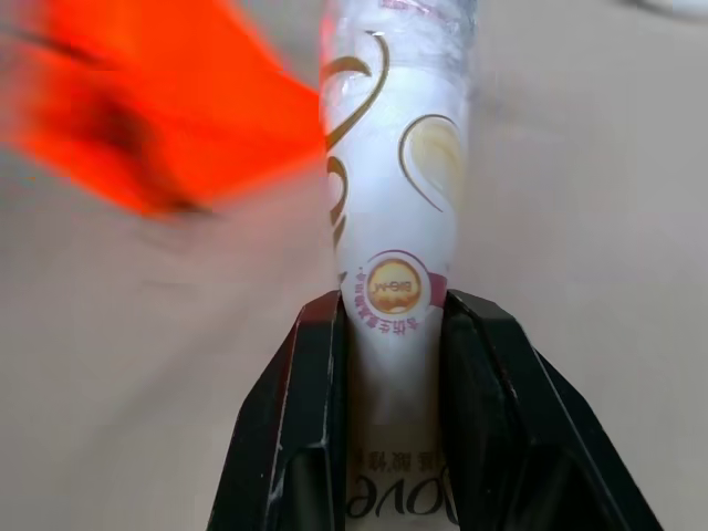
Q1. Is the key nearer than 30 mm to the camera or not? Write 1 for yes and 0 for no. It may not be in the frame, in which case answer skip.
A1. skip

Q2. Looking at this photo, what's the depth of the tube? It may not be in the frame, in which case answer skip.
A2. Roughly 77 mm from the viewpoint.

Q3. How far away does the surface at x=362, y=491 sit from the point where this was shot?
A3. Somewhere near 72 mm.

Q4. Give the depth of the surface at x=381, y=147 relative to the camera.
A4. Its depth is about 79 mm.

